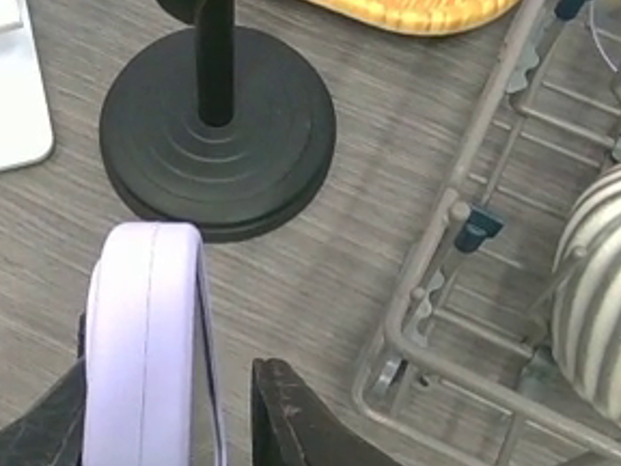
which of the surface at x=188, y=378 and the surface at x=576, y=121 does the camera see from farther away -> The surface at x=576, y=121
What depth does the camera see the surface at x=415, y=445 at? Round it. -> About 14 in
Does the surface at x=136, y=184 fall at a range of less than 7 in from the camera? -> Nope
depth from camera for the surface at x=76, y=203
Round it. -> About 15 in
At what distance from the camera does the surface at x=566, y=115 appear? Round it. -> About 17 in
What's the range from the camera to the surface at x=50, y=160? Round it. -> About 16 in
